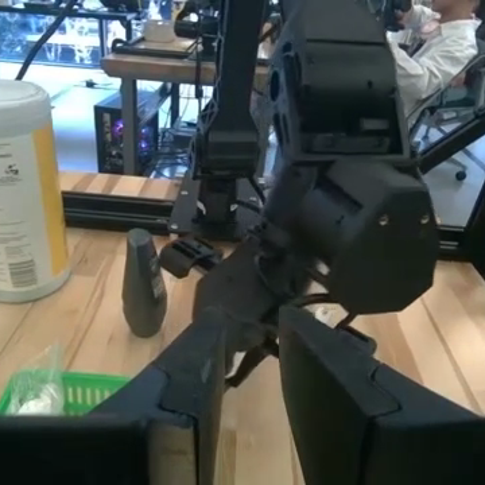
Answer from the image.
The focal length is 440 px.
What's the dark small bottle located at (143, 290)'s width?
38 mm
